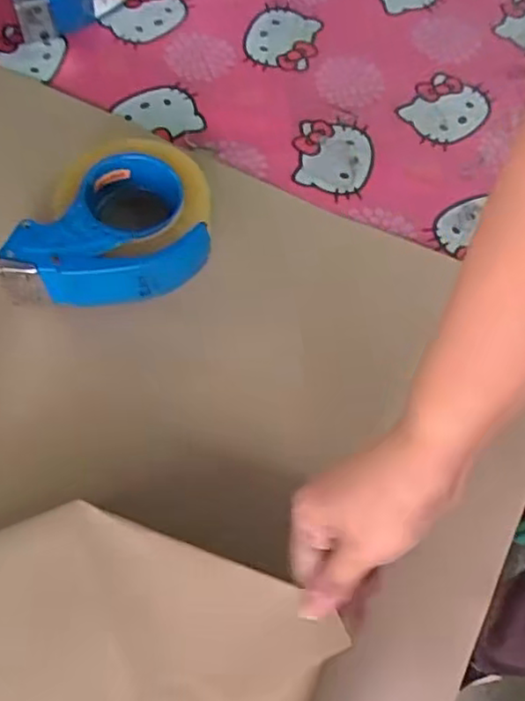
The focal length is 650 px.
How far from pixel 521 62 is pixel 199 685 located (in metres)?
0.630

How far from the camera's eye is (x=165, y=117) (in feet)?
1.999

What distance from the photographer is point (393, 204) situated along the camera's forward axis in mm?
585

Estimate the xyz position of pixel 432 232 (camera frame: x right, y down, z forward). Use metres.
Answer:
(0.148, -0.104, 0.575)

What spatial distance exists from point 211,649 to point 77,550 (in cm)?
10.1

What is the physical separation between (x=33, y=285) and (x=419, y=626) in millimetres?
377

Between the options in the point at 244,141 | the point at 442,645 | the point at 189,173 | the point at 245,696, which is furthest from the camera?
the point at 244,141

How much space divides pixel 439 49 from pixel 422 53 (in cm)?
1.8

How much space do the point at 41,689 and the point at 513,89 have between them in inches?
25.33

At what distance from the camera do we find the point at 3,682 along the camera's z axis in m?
0.374

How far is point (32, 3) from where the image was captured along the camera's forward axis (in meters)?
0.602

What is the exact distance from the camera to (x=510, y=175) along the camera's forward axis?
0.322 m

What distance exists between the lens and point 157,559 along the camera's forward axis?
393mm

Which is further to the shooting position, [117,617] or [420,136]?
[420,136]

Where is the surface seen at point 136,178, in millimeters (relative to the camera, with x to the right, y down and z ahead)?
(-106, -144, 544)

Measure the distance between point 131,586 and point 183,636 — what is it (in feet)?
0.140

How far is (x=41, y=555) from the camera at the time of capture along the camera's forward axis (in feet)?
1.300

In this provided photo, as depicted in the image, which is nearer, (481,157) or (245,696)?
(245,696)

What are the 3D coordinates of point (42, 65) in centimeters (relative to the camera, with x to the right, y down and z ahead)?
(-20.9, -27.1, 62.1)

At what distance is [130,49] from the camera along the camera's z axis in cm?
64.0

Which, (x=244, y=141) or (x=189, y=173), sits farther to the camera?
(x=244, y=141)

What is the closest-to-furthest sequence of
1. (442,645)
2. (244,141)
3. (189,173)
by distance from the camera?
(442,645) → (189,173) → (244,141)

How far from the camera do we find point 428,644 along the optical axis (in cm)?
44.8
